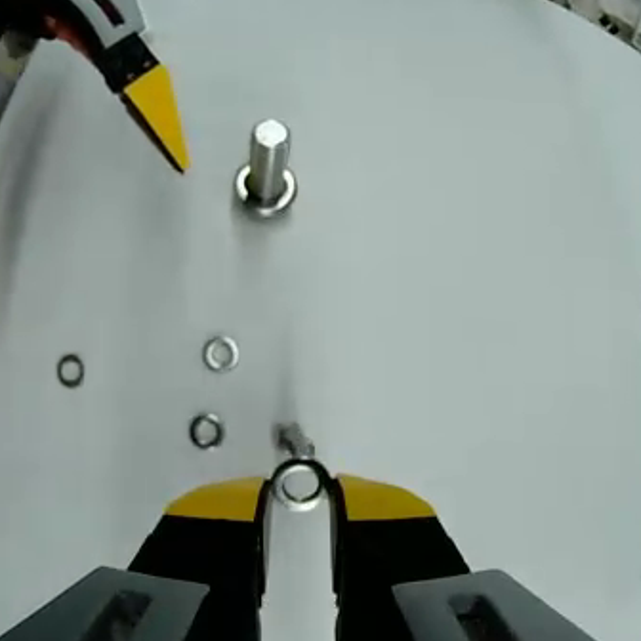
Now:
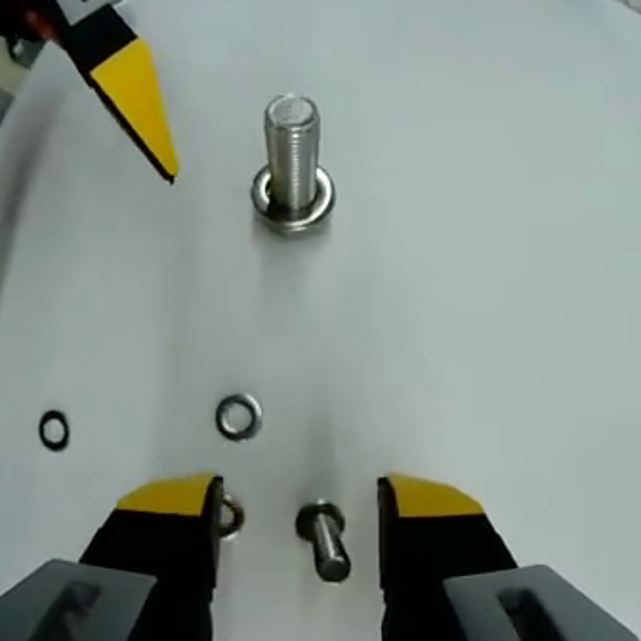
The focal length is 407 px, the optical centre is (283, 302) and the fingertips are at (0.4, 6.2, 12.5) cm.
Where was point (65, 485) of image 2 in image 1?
[78, 418]
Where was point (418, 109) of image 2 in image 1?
[373, 115]
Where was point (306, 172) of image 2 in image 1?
[277, 171]
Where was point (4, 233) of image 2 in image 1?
[17, 206]
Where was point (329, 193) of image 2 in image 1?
[292, 188]
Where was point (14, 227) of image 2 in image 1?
[26, 201]
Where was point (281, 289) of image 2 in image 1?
[253, 260]
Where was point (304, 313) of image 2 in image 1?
[271, 279]
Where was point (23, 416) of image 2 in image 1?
[43, 360]
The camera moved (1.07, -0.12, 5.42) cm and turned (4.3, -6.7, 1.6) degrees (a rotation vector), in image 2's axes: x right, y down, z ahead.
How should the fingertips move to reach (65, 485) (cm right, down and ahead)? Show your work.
In image 1: (78, 418)
Lens distortion: too large to triangulate
Estimated depth ~ 15.2 cm
Right of the camera ~ -9.9 cm
Down from the camera ~ 8.3 cm
From the fingertips = (right, down, depth) - fingertips = (-9.9, 8.3, 15.2) - (0.4, 6.2, 12.5) = (-10.3, 2.1, 2.7) cm
Between the fingers? no
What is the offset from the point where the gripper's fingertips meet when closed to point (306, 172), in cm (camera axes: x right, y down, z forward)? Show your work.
In image 1: (277, 171)
Lens distortion: small
With the camera's turn undone = (277, 171) rotated by (-4.3, 6.7, -1.6) degrees = (321, 203)
Disparity in y = 203 - 172 = 31 px
Pixels from centre = 203 - 302 = -99 px
Depth = (focal length * move down - pixels from centre * move ahead) / disparity = (407 * (-0.12) - (-99) * 5.42) / 31 = (-48.84 - (-536.58)) / 31 = 487.74 / 31 = 15.7 cm
Right of the camera ~ 0.9 cm
Down from the camera ~ -5.2 cm
From the fingertips = (right, down, depth) - fingertips = (0.9, -5.2, 15.7) - (0.4, 6.2, 12.5) = (0.5, -11.4, 3.2) cm
Between the fingers? no
